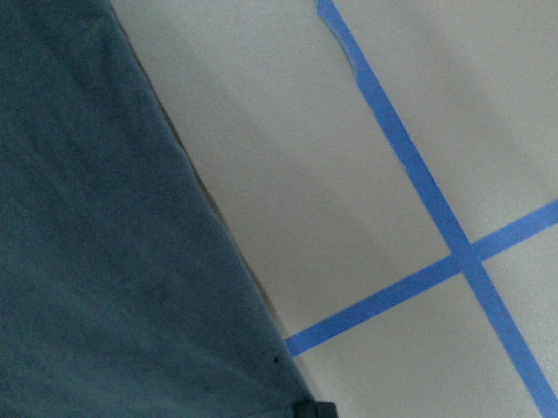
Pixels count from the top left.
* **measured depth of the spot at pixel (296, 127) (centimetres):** 20.6
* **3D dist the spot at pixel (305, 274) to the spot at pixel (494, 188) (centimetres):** 10.2
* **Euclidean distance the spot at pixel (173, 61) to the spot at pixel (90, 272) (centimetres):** 11.7
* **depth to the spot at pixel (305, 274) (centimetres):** 20.7
